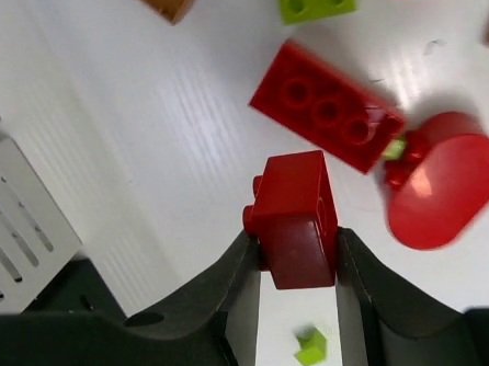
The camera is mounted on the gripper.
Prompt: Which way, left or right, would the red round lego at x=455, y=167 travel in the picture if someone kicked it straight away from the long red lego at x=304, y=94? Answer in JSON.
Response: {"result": "right"}

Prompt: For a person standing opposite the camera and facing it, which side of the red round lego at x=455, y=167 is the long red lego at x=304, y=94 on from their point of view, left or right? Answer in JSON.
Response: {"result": "right"}

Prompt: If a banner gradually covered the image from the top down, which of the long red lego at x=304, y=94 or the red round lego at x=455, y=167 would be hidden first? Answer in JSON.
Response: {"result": "the long red lego"}

